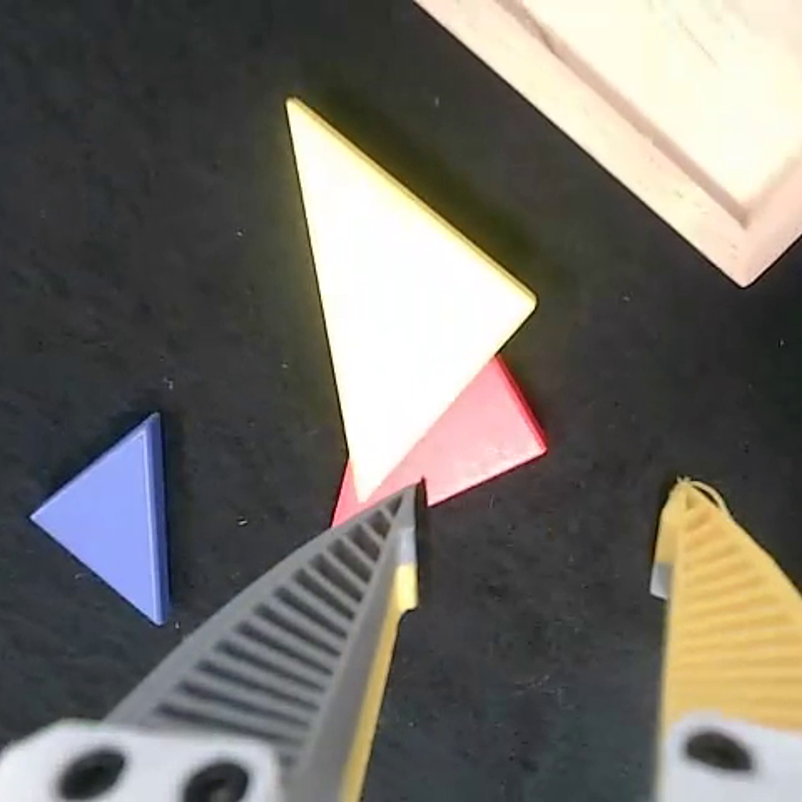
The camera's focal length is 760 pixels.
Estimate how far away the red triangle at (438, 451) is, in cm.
20.9
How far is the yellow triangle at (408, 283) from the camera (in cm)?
17.2
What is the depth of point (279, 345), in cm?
19.1
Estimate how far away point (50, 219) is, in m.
0.180
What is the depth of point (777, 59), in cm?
16.3
